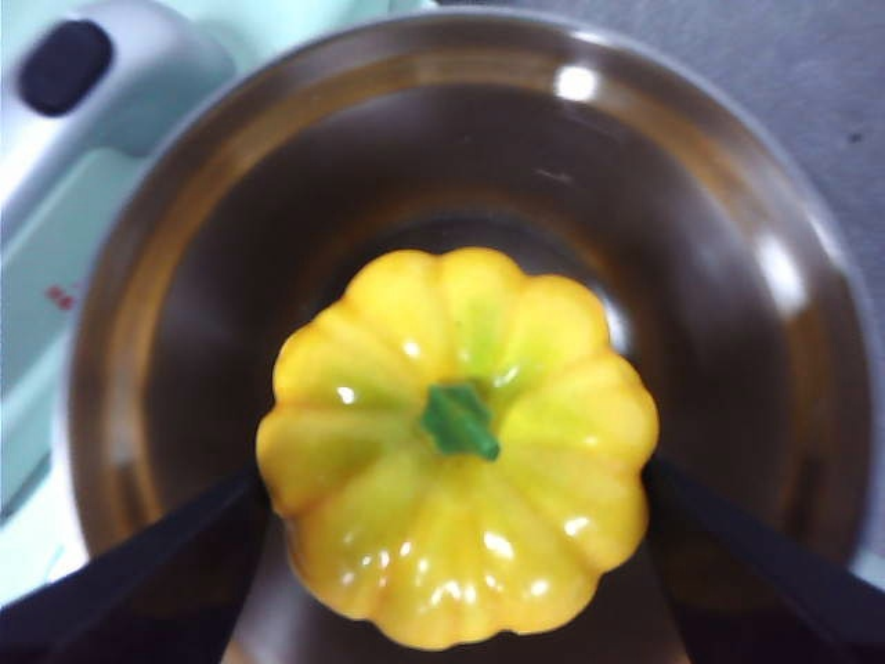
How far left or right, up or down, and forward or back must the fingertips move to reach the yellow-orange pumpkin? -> Left 0.000 m, up 0.020 m, back 0.018 m
